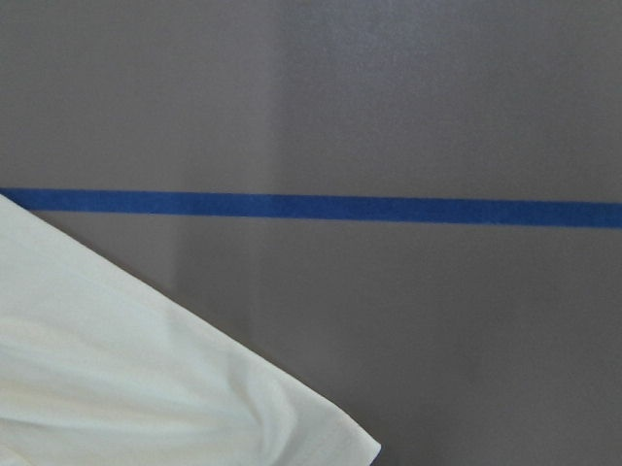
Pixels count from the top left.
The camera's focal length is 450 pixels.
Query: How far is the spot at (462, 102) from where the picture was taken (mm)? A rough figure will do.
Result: Approximately 184 millimeters
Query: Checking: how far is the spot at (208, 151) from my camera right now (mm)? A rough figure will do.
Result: Approximately 197 millimeters
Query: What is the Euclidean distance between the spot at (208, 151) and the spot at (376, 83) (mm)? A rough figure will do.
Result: Approximately 78 millimeters
